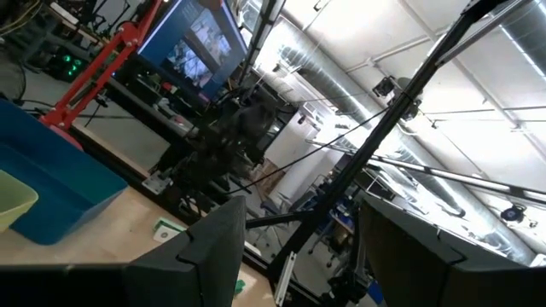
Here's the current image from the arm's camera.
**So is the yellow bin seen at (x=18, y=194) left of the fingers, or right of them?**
Left

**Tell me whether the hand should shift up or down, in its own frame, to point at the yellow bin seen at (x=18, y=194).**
Down

